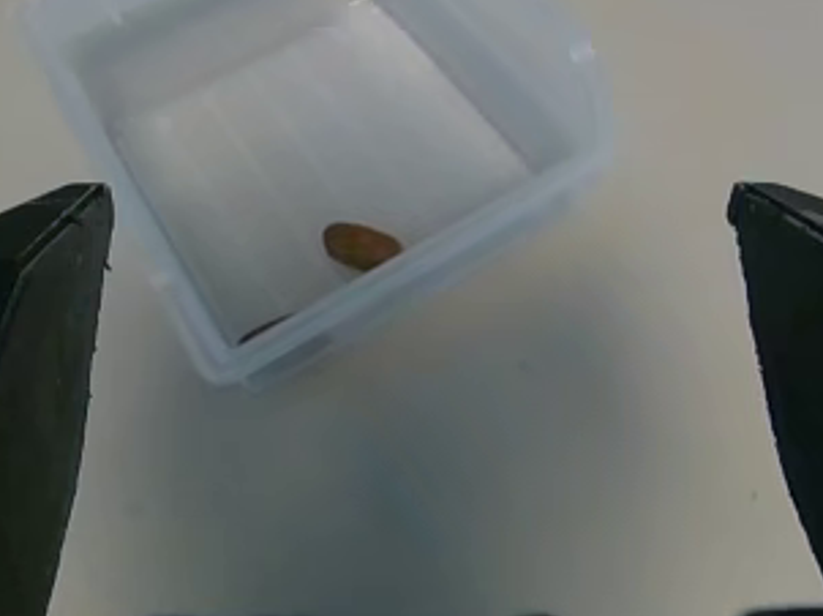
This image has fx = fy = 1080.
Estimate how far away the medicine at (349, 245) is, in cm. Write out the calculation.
Real size ~ 1.7 cm
Edge pixels: (323, 237), (390, 259)
Size in the image = sqrt((390 - 323)**2 + (259 - 237)**2) = 71 px
Depth = focal length * real size / size in the image = 1080 * 1.7 / 71 = 25.9 cm
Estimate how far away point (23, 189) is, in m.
0.278
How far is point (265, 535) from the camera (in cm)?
21.3
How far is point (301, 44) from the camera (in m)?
0.298
